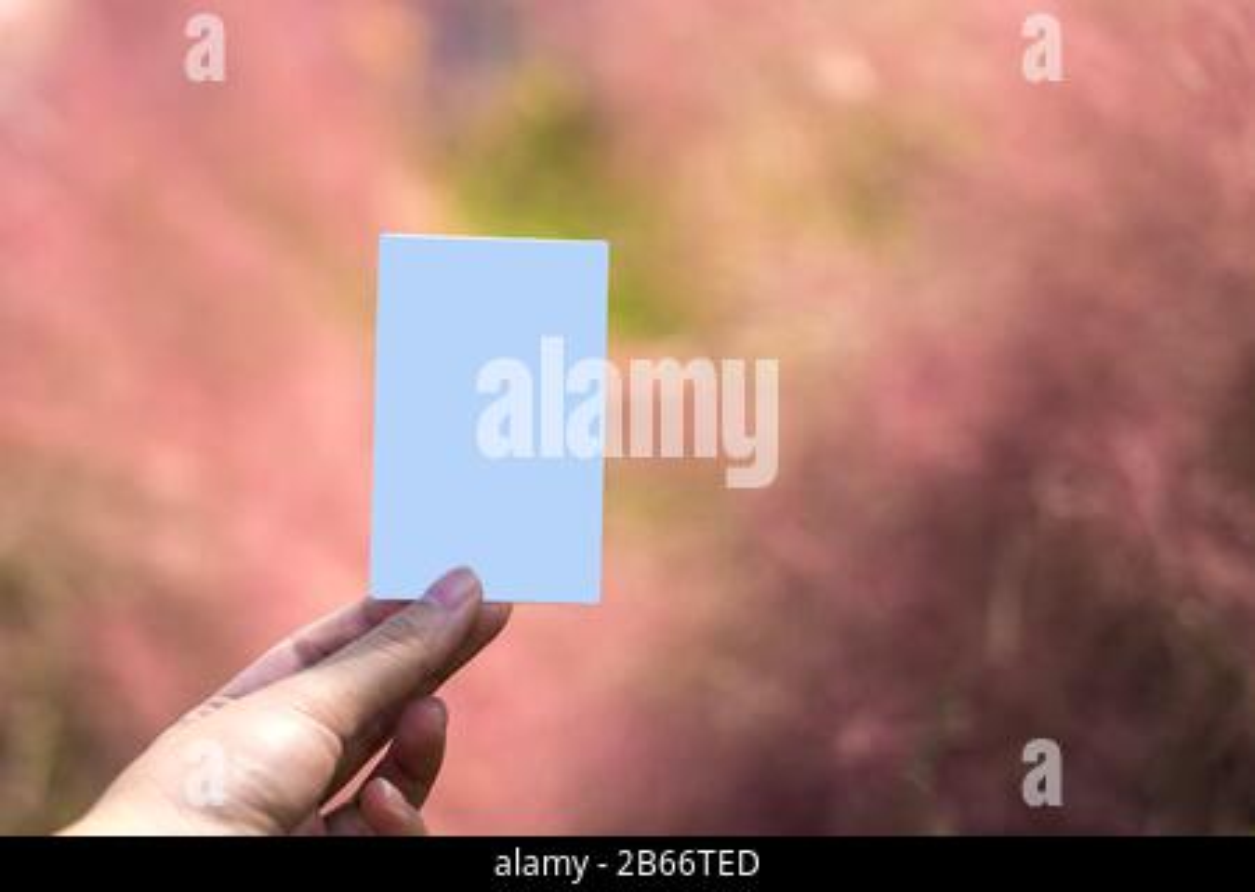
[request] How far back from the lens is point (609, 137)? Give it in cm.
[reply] Point (609, 137) appears at a camera distance of 76.2 cm.
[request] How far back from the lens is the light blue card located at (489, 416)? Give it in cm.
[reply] The light blue card located at (489, 416) appears at a camera distance of 53.8 cm.
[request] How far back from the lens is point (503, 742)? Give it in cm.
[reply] Point (503, 742) appears at a camera distance of 74.2 cm.
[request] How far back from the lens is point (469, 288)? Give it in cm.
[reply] Point (469, 288) appears at a camera distance of 53.2 cm.
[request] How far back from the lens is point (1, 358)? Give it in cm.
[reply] Point (1, 358) appears at a camera distance of 74.3 cm.
